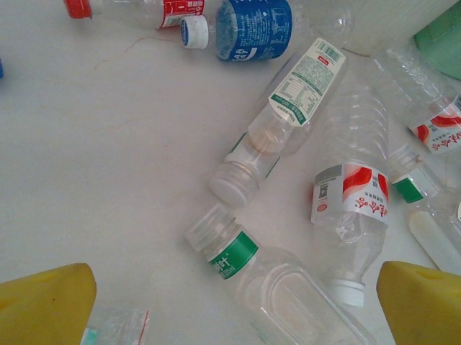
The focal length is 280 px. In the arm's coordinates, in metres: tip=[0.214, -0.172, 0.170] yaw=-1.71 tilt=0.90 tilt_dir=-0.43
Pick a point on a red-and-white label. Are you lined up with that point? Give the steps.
Red-and-white label: at (351, 198)
Going straight down, the gripper lands at: (170, 285)
Error right in the image ≈ 0.139 m
Error up in the image ≈ 0.068 m
Image right, in the arm's axes = (cos(yaw), sin(yaw)) = (cos(-1.71), sin(-1.71)) = (-0.139, -0.990)
Image up, in the arm's axes = (-sin(yaw), cos(yaw)) = (0.990, -0.139)
Move = error right · image right + error up · image up = 0.139 · (-0.139, -0.990) + 0.068 · (0.990, -0.139) = (0.048, -0.147) m
Target = tip + move = (0.214, -0.172) + (0.048, -0.147) = (0.262, -0.319) m
Distance to move = √(0.048² + (-0.147)²) = 0.155 m
Lined up (within 0.02 m)? 0.155 ≥ 0.02, so no
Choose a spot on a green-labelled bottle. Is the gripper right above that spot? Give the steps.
Green-labelled bottle: at (248, 269)
Going straight down, the gripper lands at: (170, 285)
Error right in the image ≈ 0.049 m
Error up in the image ≈ 0.010 m
Image right, in the arm's axes = (cos(yaw), sin(yaw)) = (cos(-1.71), sin(-1.71)) = (-0.139, -0.990)
Image up, in the arm's axes = (-sin(yaw), cos(yaw)) = (0.990, -0.139)
Move = error right · image right + error up · image up = 0.049 · (-0.139, -0.990) + 0.010 · (0.990, -0.139) = (0.003, -0.050) m
Target = tip + move = (0.214, -0.172) + (0.003, -0.050) = (0.217, -0.222) m
Distance to move = √(0.003² + (-0.050)²) = 0.050 m
Lined up (within 0.02 m)? 0.050 ≥ 0.02, so no
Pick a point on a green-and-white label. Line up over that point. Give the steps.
Green-and-white label: at (302, 83)
Going straight down, the gripper lands at: (170, 285)
Error right in the image ≈ 0.100 m
Error up in the image ≈ 0.175 m
Image right, in the arm's axes = (cos(yaw), sin(yaw)) = (cos(-1.71), sin(-1.71)) = (-0.139, -0.990)
Image up, in the arm's axes = (-sin(yaw), cos(yaw)) = (0.990, -0.139)
Move = error right · image right + error up · image up = 0.100 · (-0.139, -0.990) + 0.175 · (0.990, -0.139) = (0.159, -0.123) m
Target = tip + move = (0.214, -0.172) + (0.159, -0.123) = (0.373, -0.295) m
Distance to move = √(0.159² + (-0.123)²) = 0.201 m
Lined up before moving (within 0.02 m)? 0.201 ≥ 0.02, so no
